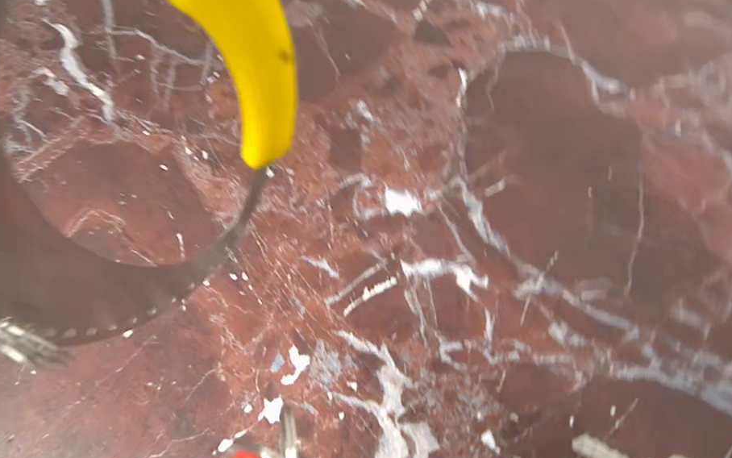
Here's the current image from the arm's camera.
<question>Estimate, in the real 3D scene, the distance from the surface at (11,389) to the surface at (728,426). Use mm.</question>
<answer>Straight line: 322 mm.</answer>
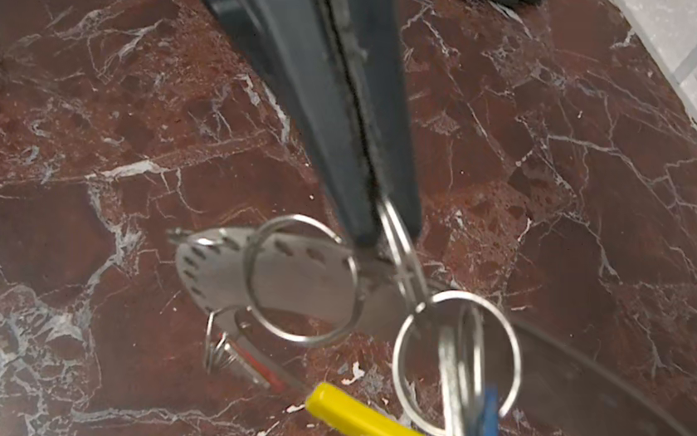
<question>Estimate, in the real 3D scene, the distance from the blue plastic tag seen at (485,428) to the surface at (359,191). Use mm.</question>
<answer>Straight line: 38 mm.</answer>
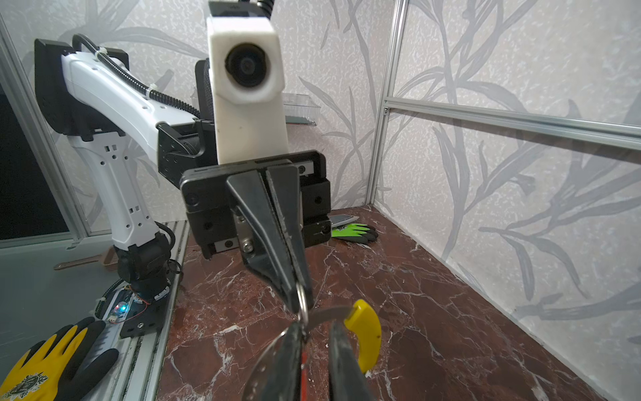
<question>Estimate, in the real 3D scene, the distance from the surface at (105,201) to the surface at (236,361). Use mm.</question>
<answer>Straight line: 349 mm.</answer>
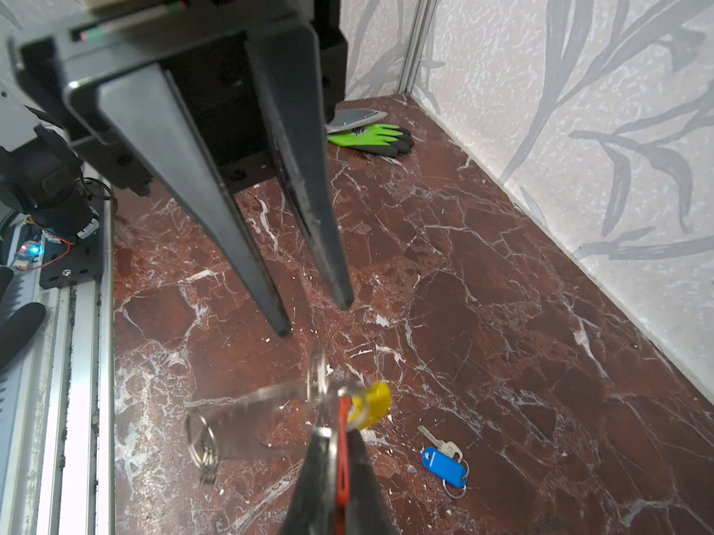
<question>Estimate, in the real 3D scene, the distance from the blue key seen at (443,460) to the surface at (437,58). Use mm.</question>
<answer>Straight line: 802 mm.</answer>
